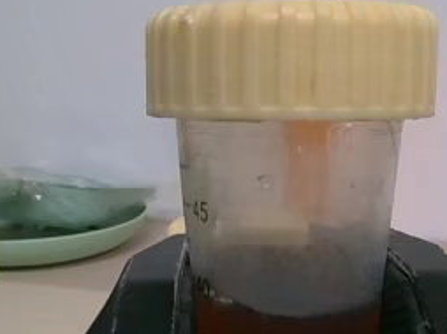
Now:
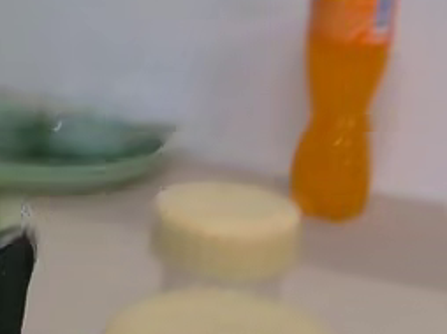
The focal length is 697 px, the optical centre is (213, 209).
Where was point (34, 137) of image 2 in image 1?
[14, 209]
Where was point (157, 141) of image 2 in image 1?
[139, 205]
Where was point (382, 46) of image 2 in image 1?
hidden
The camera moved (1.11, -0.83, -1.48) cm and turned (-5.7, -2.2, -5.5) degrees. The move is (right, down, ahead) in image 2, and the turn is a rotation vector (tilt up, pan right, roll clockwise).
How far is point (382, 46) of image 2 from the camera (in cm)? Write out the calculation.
Same point in image 1: hidden, so can't triangulate
Depth: about 48.6 cm
